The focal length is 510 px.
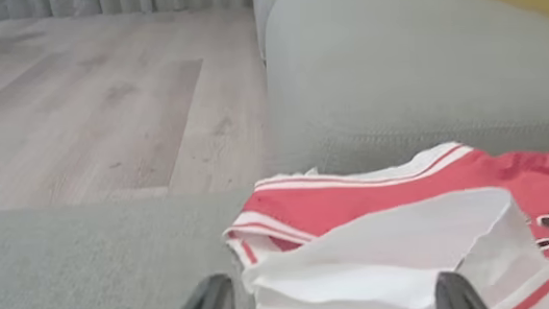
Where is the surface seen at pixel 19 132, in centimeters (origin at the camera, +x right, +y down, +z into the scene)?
(-73.8, -5.7, 159.1)

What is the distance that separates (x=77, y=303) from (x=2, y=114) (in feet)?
5.627

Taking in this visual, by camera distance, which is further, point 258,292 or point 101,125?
point 101,125

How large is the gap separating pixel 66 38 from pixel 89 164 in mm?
1717

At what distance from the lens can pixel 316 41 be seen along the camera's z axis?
867 millimetres

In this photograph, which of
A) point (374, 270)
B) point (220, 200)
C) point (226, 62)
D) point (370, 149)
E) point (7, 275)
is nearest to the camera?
point (374, 270)

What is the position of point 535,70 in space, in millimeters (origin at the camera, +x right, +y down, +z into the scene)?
(324, -105, 626)

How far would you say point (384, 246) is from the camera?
20.7 cm

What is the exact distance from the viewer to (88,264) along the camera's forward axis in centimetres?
27.9

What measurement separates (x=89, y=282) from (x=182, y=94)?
161.3 cm

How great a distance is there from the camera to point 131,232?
312mm

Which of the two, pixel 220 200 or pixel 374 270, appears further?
pixel 220 200

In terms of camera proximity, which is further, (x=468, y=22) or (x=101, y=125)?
(x=101, y=125)

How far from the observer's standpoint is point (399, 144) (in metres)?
0.536

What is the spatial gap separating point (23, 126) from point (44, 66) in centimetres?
76.2

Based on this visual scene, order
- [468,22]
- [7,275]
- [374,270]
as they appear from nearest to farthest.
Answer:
[374,270], [7,275], [468,22]

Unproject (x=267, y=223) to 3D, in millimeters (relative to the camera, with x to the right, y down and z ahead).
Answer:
(-4, 38, 276)

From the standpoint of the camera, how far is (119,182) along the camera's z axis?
4.075 ft

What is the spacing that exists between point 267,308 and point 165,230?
4.80 inches

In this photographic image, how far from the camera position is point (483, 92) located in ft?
1.903

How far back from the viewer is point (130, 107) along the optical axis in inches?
68.48

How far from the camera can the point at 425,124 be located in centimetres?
54.4

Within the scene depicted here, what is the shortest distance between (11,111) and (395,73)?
1.509 m
